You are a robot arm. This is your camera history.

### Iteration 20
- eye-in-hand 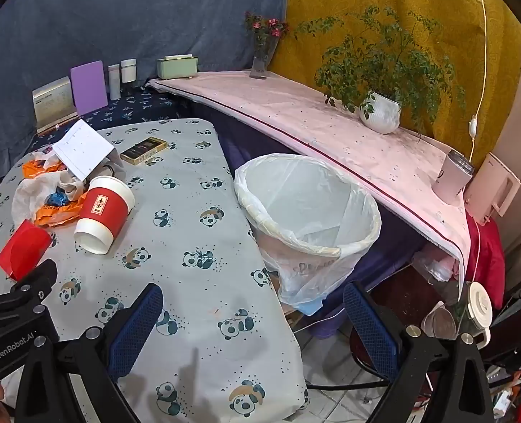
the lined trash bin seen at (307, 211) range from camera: 51.4cm
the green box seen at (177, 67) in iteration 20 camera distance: 85.2cm
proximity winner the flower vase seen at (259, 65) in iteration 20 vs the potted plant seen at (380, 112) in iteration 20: The potted plant

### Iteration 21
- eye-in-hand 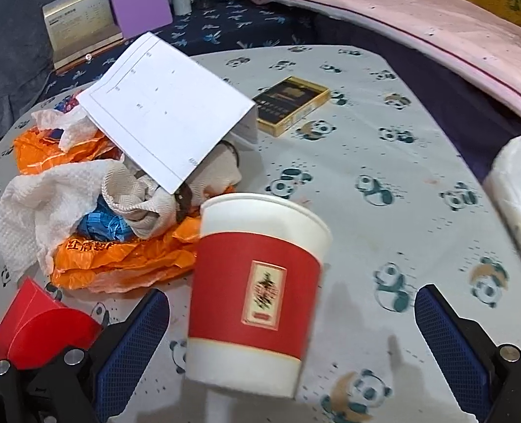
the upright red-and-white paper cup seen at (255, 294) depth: 12.1cm

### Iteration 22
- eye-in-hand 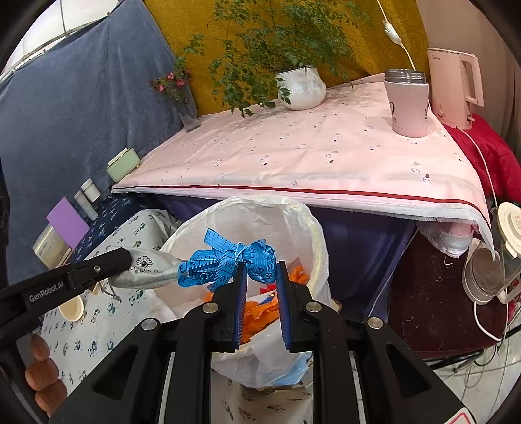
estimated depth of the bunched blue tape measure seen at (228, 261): 12.0cm

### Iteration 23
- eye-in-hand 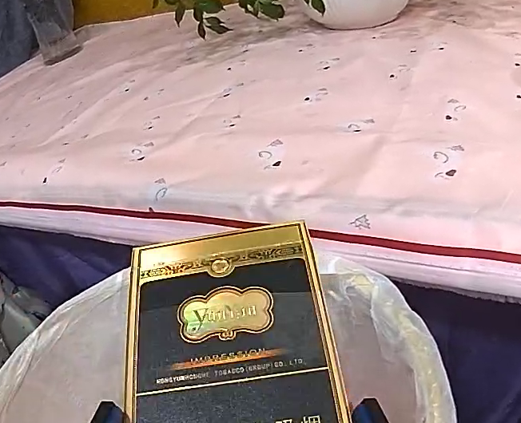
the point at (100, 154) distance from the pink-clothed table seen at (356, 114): 22.3cm
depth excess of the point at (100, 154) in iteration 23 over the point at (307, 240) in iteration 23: 28.3cm
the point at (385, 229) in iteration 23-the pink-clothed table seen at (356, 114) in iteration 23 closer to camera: The point at (385, 229) in iteration 23
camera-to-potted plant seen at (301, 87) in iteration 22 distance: 49.9cm
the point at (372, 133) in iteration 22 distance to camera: 32.3cm
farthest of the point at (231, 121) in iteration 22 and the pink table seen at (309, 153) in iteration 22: The point at (231, 121) in iteration 22
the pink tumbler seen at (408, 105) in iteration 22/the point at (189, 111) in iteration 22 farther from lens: The point at (189, 111) in iteration 22
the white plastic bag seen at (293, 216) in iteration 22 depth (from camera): 27.2cm
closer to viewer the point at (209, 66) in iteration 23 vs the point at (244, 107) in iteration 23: The point at (244, 107) in iteration 23
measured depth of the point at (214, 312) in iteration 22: 7.3cm
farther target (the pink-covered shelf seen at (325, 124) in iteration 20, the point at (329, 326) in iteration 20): The point at (329, 326) in iteration 20
